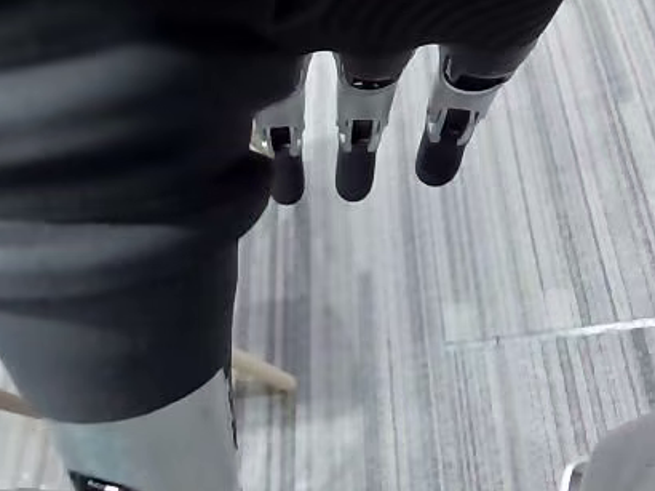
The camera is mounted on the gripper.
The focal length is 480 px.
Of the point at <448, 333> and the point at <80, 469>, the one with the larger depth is the point at <448, 333>.
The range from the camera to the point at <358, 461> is 58.6 cm.
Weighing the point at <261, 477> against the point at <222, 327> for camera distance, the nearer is the point at <222, 327>.
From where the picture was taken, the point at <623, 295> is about 55.2 cm away.
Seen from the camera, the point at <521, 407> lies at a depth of 54.1 cm.
